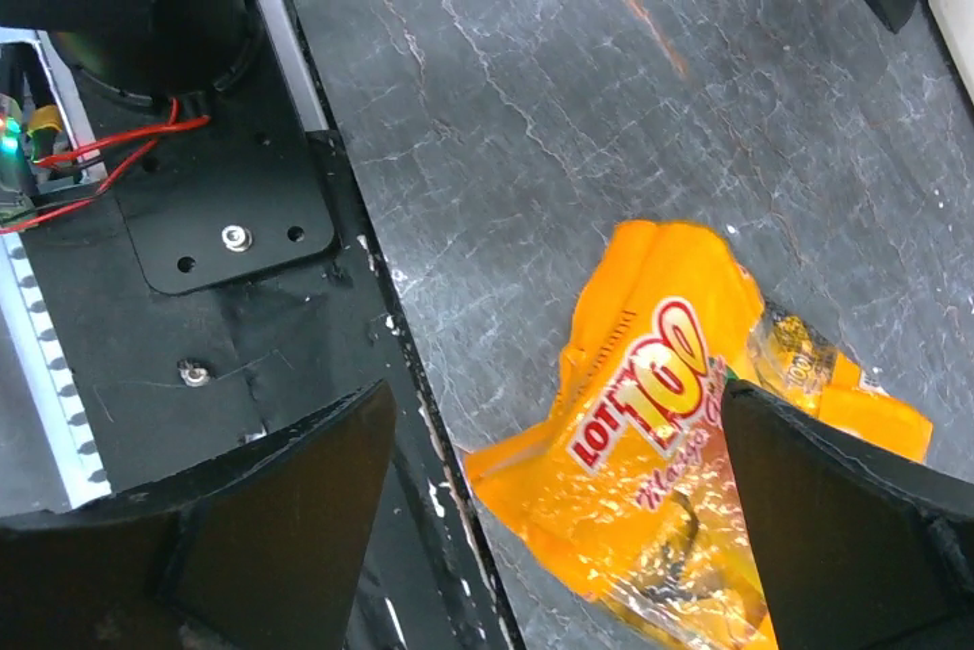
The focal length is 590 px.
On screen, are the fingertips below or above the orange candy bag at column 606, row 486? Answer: Above.
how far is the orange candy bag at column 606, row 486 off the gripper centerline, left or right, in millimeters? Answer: 16 millimetres to the right.
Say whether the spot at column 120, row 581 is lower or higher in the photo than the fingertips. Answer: Lower.
